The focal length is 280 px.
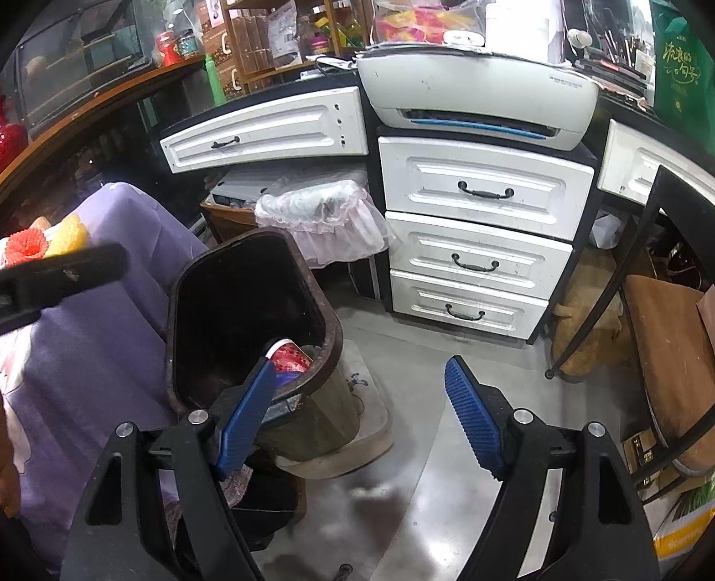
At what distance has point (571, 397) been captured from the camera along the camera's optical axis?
24.09 inches

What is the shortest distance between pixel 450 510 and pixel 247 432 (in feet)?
2.303

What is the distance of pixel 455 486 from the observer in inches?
21.36

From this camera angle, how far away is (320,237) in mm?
690

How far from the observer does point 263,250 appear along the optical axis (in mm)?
446

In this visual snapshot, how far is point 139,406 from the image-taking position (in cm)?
18.9

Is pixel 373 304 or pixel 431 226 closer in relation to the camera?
pixel 431 226

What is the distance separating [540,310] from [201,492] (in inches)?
29.83

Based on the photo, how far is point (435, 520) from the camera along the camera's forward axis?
1.614ft

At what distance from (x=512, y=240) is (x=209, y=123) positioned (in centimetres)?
82.2

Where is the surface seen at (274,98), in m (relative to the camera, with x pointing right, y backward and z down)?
(-0.187, -0.498, -0.426)

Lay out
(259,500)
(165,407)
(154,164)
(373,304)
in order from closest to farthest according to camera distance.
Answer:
(165,407), (259,500), (373,304), (154,164)

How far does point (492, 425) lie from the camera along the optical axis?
0.070 metres

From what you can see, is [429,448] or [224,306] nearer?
[224,306]

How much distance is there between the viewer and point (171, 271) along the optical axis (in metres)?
0.372

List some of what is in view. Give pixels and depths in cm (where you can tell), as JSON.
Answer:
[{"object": "printer", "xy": [479, 102], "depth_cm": 33.5}, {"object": "bin", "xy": [330, 325], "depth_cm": 27.8}, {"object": "red cup", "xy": [289, 357]}, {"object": "white drawer cabinet", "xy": [479, 248], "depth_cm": 57.5}, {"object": "clear liner", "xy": [323, 211]}, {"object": "floor", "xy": [406, 494], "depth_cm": 55.4}]

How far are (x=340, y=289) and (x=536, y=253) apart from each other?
707 millimetres

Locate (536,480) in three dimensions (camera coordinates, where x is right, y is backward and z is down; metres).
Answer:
(0.044, -0.046, 0.047)
